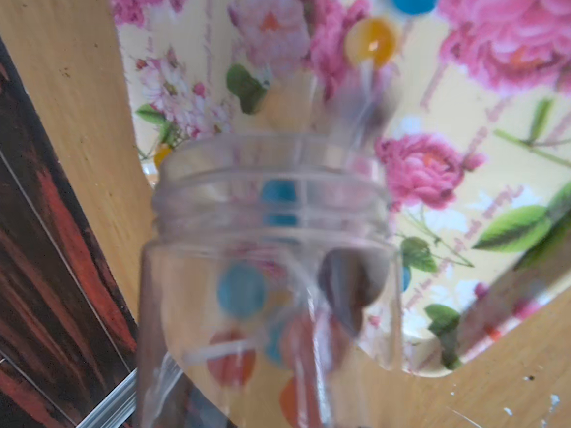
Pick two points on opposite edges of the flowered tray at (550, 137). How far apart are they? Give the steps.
True size: about 14.9 cm
Edges: (412, 18), (412, 372)
Size in pixels = 372 - 18 = 354 px
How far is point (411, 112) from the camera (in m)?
0.112
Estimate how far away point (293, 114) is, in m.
0.138
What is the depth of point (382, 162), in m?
0.127
